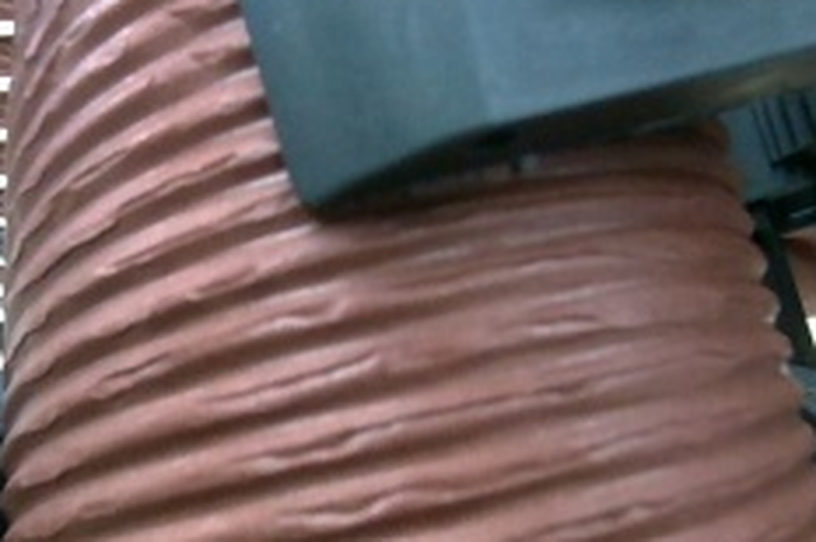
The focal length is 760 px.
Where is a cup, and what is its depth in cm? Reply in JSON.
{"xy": [404, 445], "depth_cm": 5.0}
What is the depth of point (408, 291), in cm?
5.1
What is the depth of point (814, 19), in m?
0.049
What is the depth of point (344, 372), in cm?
5.1
